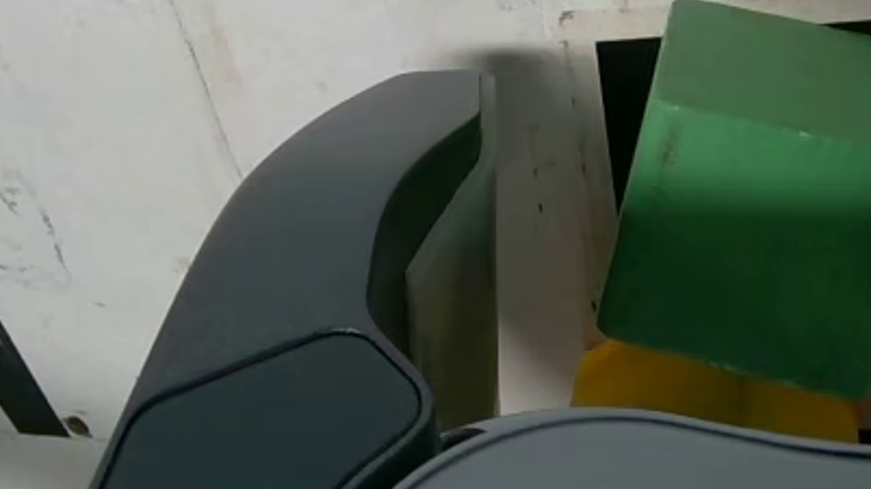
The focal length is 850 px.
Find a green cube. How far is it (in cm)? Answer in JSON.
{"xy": [783, 217], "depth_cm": 10.3}
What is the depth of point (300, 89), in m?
0.162
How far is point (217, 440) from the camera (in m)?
0.068
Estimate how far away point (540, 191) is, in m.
0.160
